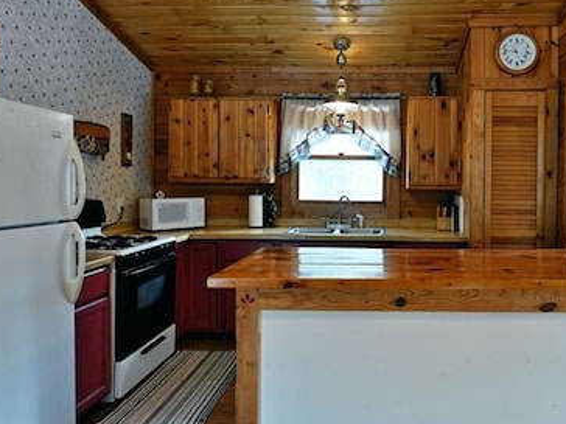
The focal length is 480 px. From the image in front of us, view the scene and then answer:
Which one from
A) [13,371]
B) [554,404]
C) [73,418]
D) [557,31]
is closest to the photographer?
[554,404]

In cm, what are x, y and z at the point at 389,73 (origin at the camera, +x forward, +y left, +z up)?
(429, -99, 128)

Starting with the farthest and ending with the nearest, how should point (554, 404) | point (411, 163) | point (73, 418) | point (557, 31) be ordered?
point (411, 163) > point (557, 31) > point (73, 418) > point (554, 404)

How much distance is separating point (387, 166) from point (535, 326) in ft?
8.81

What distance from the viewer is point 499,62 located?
3.30 metres

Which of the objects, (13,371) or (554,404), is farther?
(13,371)

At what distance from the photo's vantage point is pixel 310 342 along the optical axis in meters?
1.88

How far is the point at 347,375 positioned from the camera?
6.12ft

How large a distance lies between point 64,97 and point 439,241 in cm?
292

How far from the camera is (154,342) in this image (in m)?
3.56

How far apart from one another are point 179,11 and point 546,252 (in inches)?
124

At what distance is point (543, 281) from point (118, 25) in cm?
375

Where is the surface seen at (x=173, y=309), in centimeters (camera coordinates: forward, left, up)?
(391, 80, -74)

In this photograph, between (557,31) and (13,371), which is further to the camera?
(557,31)

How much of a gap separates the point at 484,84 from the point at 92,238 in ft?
9.84

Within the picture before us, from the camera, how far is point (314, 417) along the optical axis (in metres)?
1.90

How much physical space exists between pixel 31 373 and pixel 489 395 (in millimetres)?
1904

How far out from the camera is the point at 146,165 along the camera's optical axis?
4747 mm

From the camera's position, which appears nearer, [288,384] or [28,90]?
[288,384]

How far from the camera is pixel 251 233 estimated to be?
4052mm

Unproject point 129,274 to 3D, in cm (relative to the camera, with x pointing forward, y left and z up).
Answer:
(320, 91, -37)

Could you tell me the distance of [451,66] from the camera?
4.11 meters

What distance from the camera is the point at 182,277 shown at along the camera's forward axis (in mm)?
4150
